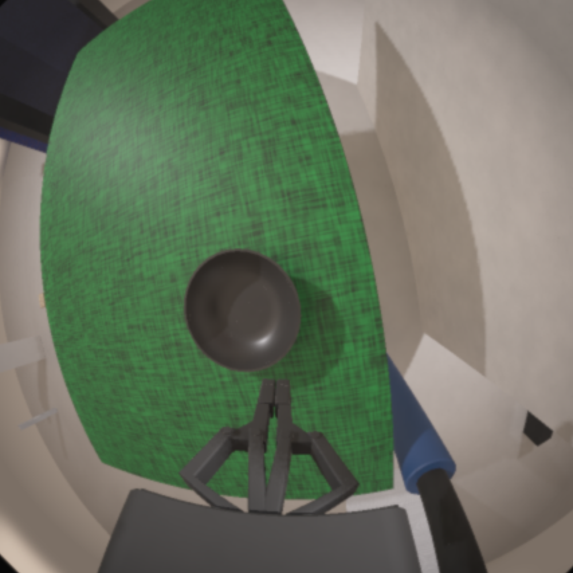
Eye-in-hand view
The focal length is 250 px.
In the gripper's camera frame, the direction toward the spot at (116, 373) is down.
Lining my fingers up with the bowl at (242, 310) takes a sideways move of 0.053m left.
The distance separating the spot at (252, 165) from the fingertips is 0.266m.
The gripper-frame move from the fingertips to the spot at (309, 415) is 0.033m right, 0.154m down and 0.103m forward.
